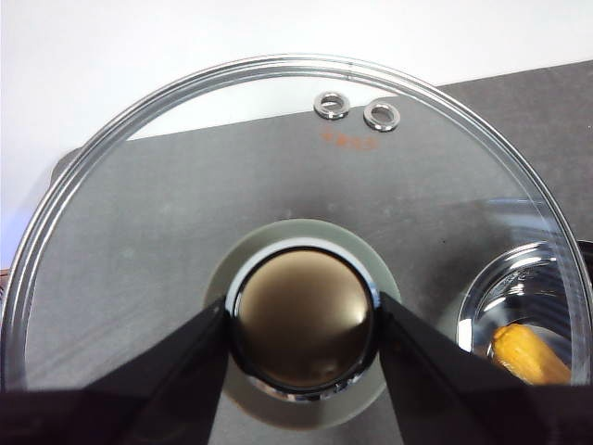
What's the z-distance of point 506,338 from the camera? In centimeters, please. Digits only.
42.7
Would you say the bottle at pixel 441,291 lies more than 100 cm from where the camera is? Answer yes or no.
No bottle in view
